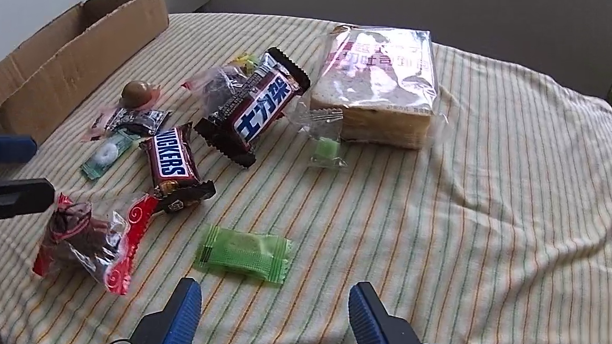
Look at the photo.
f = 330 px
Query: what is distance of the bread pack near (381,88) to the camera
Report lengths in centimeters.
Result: about 18.6 centimeters
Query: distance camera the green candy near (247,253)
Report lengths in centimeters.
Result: about 15.9 centimeters
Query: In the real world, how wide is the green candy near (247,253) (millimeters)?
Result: about 21 millimeters
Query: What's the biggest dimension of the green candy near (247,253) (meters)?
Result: about 0.048 meters
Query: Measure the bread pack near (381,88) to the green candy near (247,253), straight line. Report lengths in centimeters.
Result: about 12.7 centimeters
